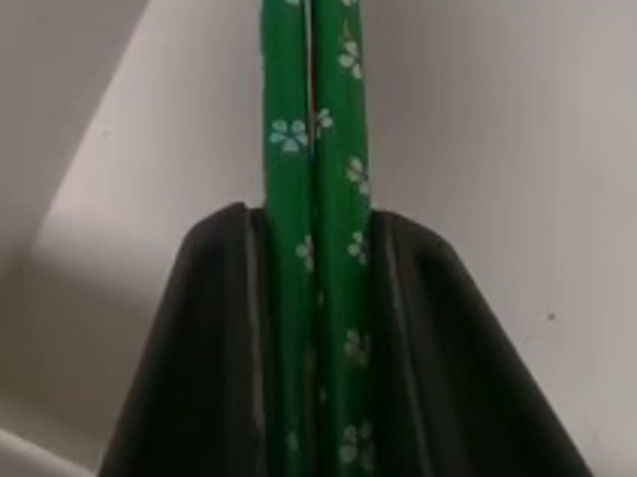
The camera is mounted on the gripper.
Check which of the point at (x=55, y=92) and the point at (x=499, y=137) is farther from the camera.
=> The point at (x=499, y=137).
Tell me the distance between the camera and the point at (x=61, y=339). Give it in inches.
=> 16.0 in.
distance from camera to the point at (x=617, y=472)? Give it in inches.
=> 15.7 in.
